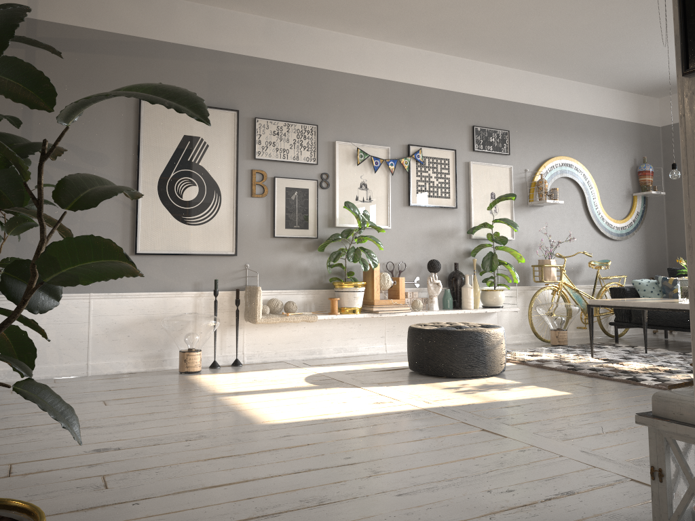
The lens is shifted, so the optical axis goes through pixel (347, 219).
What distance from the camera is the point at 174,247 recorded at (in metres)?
4.76

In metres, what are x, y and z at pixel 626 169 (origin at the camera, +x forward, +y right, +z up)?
(7.41, 3.44, 0.61)

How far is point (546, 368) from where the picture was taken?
4600 millimetres

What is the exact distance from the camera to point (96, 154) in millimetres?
4566

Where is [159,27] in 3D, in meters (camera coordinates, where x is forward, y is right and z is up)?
(4.87, -1.53, 1.56)

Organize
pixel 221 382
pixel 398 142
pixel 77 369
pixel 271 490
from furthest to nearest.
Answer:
pixel 398 142 > pixel 77 369 > pixel 221 382 > pixel 271 490

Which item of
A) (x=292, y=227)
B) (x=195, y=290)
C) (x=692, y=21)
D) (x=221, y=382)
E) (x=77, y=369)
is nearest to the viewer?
(x=692, y=21)

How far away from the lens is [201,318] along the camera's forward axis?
14.4 feet

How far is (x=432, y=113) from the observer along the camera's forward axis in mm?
6088

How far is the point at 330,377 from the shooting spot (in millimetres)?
4252

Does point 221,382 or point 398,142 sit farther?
point 398,142

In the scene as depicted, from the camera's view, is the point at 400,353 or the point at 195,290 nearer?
the point at 195,290

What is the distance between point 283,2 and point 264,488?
405 centimetres

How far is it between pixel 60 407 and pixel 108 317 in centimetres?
372

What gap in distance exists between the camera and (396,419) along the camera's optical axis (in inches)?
119

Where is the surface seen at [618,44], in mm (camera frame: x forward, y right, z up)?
(5973, 2697, 1742)

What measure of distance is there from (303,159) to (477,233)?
206cm

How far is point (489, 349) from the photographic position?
422 cm

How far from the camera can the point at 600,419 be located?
3.00 m

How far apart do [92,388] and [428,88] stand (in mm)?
4105

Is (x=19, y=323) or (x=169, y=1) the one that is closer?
(x=19, y=323)

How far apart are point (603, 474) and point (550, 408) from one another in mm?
1112

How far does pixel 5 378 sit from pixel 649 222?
7110 millimetres
